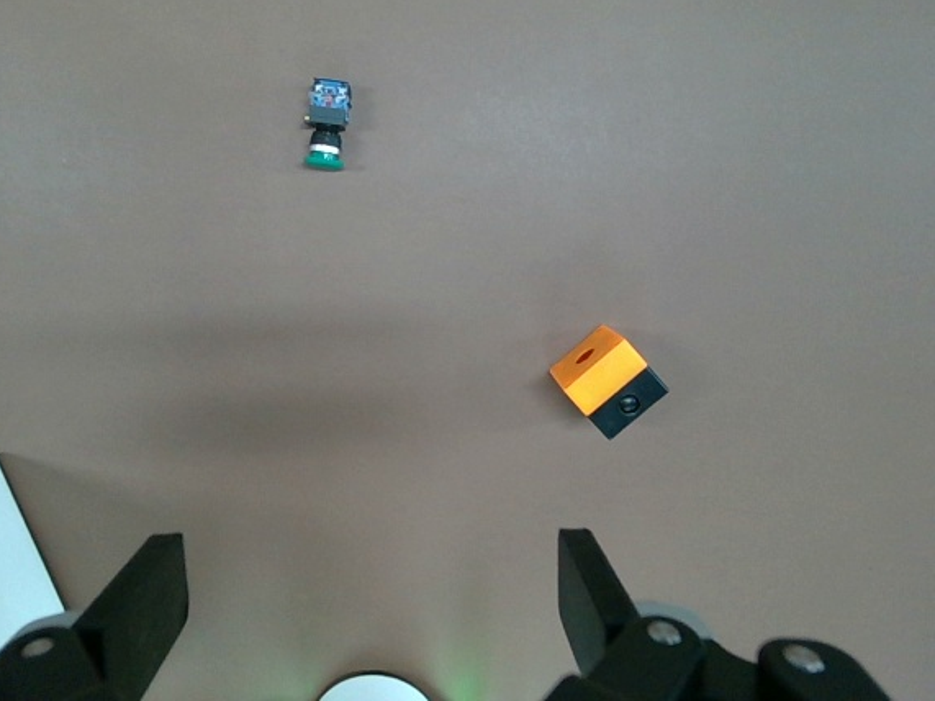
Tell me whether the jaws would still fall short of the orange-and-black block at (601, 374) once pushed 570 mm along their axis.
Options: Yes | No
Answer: No
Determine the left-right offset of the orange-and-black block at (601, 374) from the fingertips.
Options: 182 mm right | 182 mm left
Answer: 182 mm right
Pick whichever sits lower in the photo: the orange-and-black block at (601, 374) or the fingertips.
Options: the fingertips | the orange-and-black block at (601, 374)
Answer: the fingertips
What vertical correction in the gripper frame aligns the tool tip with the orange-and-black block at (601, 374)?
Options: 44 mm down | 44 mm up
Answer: 44 mm down
